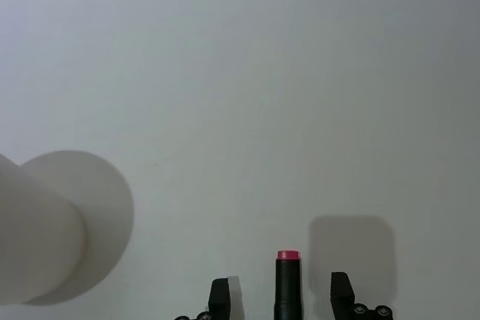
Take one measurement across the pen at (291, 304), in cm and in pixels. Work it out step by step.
Real span ≈ 1.5 cm
Edges: (274, 304), (302, 304)
Apparent span = 302 - 274 = 28 px
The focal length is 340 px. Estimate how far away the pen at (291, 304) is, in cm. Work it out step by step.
Distance from the camera = focal length × real span / apparent span = 340 × 1.5 / 28 = 18.2 cm
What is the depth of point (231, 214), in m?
0.20
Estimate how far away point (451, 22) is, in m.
0.25
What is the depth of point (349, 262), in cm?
20.1
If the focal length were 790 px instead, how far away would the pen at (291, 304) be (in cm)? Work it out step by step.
Distance from the camera = focal length × real span / apparent span = 790 × 1.5 / 28 = 42.3 cm
